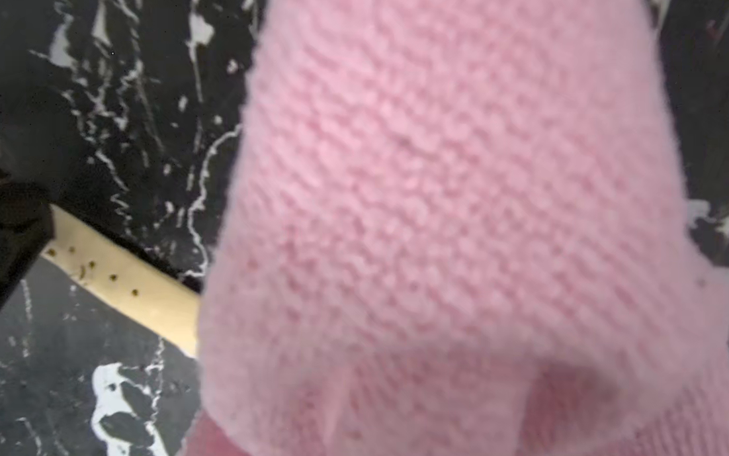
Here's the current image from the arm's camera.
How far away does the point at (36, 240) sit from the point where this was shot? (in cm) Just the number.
11.9
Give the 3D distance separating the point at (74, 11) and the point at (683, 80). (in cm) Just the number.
13.2
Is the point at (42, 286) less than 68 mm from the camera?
No.
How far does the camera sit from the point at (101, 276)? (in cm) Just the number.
12.3
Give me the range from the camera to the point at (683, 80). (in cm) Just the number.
8.0
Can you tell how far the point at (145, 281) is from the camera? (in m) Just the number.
0.121
